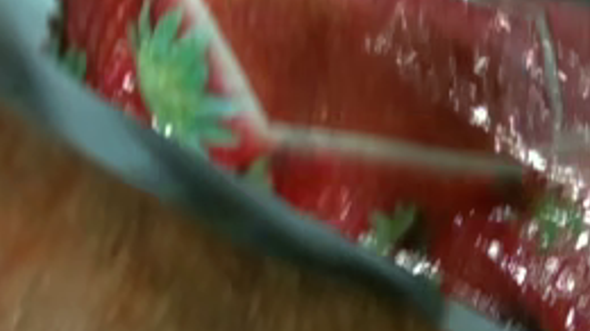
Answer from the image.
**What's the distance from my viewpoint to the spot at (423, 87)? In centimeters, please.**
9.6 cm

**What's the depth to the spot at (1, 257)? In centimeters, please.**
7.5 cm

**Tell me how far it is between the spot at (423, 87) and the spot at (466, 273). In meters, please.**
0.032 m

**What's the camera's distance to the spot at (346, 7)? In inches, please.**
3.6 in

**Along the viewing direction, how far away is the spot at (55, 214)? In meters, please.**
0.076 m

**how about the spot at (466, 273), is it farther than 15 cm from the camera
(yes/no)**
No

